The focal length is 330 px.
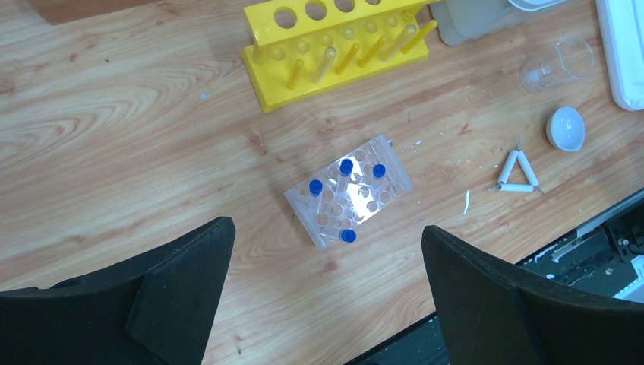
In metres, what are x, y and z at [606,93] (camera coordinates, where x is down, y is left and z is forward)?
(-0.149, -0.452, 0.525)

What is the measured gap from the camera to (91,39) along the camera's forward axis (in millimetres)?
348

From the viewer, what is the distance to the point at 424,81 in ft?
1.46

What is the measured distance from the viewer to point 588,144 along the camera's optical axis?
51.0 cm

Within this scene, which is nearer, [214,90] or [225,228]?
[225,228]

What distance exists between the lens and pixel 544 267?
18.65 inches

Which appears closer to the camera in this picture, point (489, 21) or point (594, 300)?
point (594, 300)

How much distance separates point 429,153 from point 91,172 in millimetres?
398

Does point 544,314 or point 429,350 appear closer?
point 544,314

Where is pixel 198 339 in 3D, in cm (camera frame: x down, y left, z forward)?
(5.3, 4.5, 11.2)

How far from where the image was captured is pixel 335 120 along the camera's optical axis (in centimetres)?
41.0

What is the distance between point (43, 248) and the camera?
1.069 ft

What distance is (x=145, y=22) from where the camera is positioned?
362mm

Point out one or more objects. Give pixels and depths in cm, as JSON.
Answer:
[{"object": "small white splinter", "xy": [467, 202], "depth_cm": 44.9}]

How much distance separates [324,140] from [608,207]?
469 millimetres

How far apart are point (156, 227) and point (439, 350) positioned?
37.8 centimetres

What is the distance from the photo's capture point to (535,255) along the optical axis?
1.550 ft

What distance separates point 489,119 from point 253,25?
0.35m
